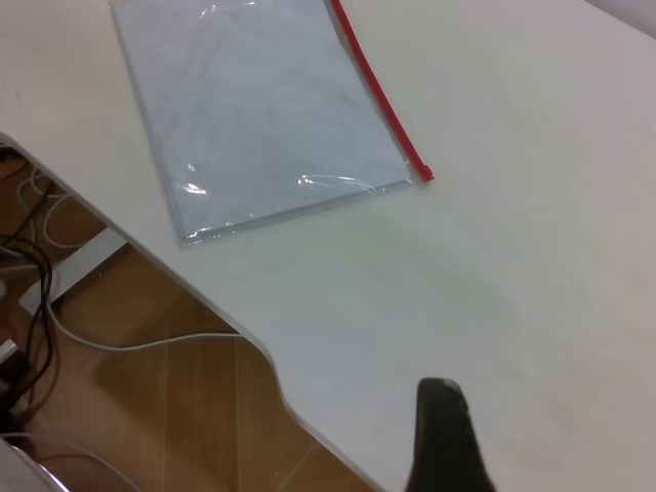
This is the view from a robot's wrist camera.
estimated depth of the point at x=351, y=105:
0.63 m
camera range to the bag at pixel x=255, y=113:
0.62 m
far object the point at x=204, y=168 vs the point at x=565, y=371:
the point at x=204, y=168
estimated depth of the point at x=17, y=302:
1.36 m
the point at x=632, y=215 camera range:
0.58 m
